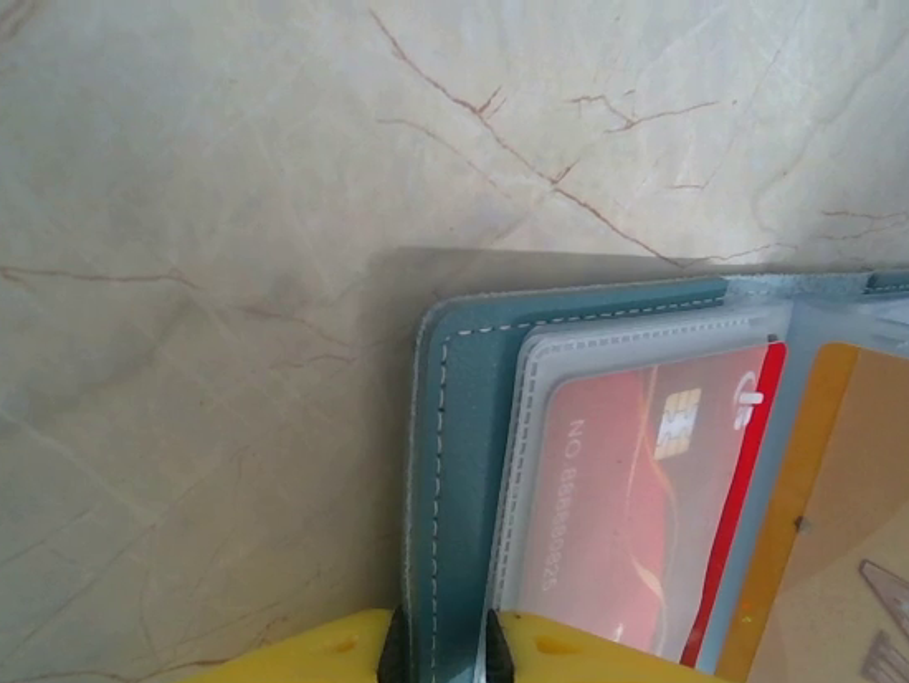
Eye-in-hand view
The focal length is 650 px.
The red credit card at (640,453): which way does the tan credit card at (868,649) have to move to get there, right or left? Left
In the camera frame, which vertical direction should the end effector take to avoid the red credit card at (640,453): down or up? Down
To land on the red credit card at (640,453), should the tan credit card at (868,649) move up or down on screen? Up
